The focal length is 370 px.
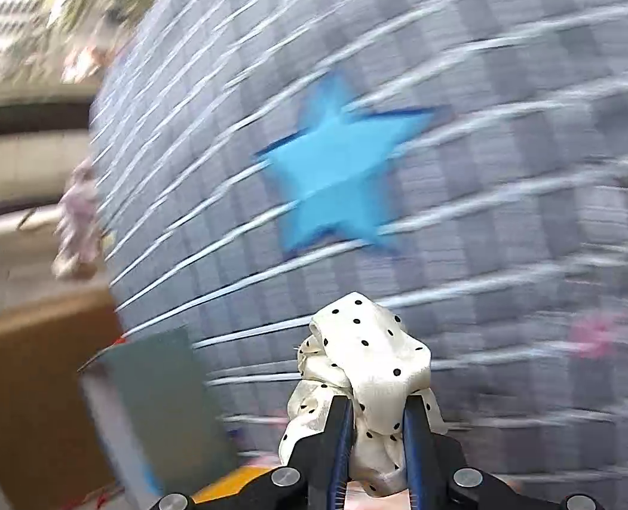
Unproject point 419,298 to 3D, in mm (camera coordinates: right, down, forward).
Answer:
(59, 24, 199)

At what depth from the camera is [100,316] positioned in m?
1.010

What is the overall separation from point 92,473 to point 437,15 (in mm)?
1281

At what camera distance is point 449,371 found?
0.190m

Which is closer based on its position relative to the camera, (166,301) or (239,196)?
(239,196)

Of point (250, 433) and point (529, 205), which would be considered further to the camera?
point (250, 433)

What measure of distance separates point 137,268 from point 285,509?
443mm

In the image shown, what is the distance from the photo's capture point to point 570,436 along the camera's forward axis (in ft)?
0.471

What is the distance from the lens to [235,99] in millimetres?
287

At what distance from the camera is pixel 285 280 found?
0.267 meters

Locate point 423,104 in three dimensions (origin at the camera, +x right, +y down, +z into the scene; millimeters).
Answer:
(57, -85, 186)

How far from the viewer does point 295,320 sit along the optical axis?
265 mm

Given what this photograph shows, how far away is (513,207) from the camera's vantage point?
160 mm

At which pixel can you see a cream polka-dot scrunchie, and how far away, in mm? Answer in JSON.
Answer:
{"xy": [368, 358], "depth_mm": 113}

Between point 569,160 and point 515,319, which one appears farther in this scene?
point 515,319

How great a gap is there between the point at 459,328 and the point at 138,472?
50.3 cm

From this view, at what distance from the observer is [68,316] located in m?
0.928

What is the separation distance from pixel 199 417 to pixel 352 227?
0.861ft
